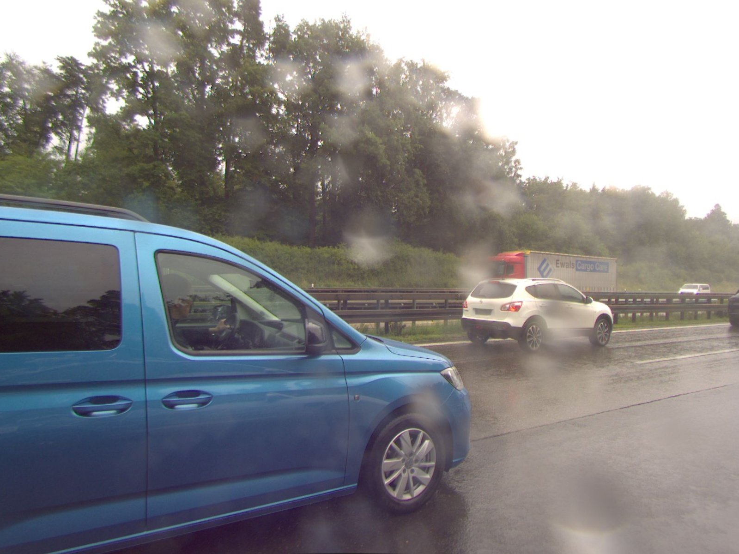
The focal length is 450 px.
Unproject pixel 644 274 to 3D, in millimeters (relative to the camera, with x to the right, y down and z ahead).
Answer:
(46570, -390, 79050)

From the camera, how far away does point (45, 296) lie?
195cm

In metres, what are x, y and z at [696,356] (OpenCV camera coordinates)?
(6.71, 1.57, 9.61)

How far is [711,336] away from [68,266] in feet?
73.5

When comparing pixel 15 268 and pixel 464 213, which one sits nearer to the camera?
pixel 15 268

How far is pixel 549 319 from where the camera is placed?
414 inches

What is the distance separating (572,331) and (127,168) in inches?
1461

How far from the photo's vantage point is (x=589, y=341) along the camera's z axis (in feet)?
37.2

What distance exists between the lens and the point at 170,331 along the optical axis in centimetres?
340

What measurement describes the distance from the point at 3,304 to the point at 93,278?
367 mm

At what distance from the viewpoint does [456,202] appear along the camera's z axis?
62.6m

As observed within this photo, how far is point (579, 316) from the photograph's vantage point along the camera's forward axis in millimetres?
11172

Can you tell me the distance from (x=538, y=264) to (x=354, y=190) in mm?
24848

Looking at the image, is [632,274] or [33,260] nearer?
[33,260]

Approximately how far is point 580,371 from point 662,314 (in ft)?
40.9

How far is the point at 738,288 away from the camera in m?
18.3

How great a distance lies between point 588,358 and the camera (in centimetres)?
1104

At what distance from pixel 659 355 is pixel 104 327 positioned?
1065cm

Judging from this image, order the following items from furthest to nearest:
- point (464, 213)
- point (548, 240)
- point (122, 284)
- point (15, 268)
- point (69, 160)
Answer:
point (548, 240) → point (464, 213) → point (69, 160) → point (122, 284) → point (15, 268)

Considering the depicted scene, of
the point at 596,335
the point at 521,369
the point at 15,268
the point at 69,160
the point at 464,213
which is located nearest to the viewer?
the point at 15,268

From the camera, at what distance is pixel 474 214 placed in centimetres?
5965

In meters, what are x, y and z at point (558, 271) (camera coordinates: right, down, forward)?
(16.68, -0.49, 40.92)

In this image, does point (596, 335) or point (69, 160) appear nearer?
point (596, 335)
